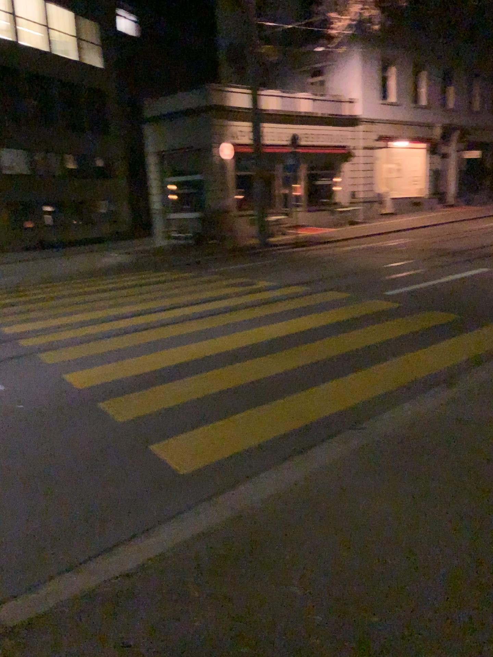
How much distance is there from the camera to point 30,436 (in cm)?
425

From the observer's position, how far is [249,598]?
7.66 feet

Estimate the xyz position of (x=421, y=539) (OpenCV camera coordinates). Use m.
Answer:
(0.86, 1.07, 2.69)

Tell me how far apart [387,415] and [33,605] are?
2886mm

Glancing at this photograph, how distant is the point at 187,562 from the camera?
8.74 ft

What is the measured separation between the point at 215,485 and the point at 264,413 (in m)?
1.13

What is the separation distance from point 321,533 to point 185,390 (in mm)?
2410

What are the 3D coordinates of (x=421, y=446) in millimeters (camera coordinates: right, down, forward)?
(1202, 857, 3738)

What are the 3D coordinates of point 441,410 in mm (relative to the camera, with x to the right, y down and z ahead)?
(1554, 708, 4328)

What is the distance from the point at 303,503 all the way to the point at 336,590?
31.2 inches

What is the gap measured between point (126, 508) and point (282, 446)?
48.4 inches

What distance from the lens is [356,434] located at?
409 centimetres

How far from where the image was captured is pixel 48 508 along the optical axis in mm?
3320

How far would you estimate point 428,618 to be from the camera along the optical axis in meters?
2.14

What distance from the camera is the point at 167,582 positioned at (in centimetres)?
250

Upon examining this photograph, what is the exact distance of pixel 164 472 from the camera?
3695 millimetres

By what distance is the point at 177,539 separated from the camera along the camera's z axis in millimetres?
2904
